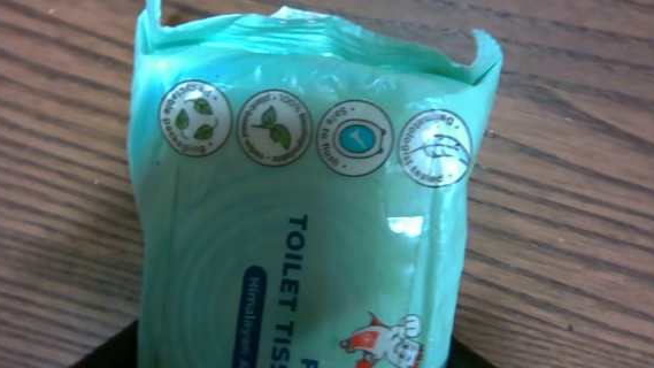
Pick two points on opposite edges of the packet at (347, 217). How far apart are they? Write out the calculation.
Real size: about 6.2 cm
Endpoints: (137, 206), (466, 224)
Size in pixels = sqrt((466 - 137)^2 + (224 - 206)^2) = 329 px
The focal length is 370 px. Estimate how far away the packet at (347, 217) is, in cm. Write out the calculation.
Distance from the camera = focal length * real size / size in pixels = 370 * 6.2 / 329 = 7.0 cm
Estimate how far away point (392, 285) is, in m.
0.066
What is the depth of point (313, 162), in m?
0.065
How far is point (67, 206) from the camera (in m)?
0.096
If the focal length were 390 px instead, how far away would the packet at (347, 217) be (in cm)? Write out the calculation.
Distance from the camera = focal length * real size / size in pixels = 390 * 6.2 / 329 = 7.3 cm
